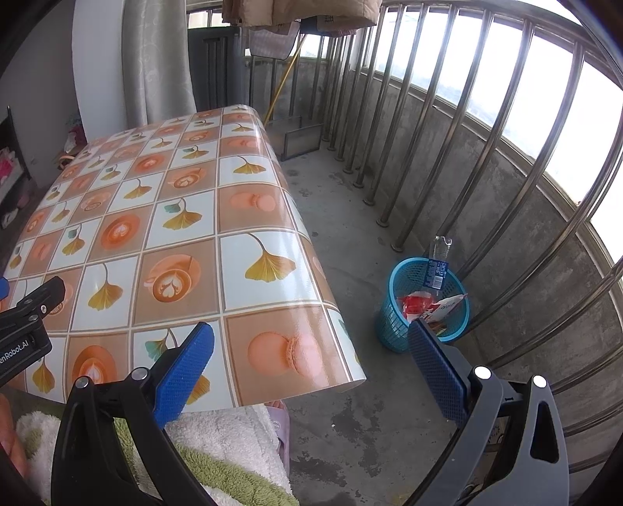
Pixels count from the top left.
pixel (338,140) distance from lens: 140.9 centimeters
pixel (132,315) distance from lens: 18.9 centimeters
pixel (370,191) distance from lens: 111.0 centimeters
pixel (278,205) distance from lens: 31.7 centimeters
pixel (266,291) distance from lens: 22.3 centimeters
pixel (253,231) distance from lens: 27.2 centimeters
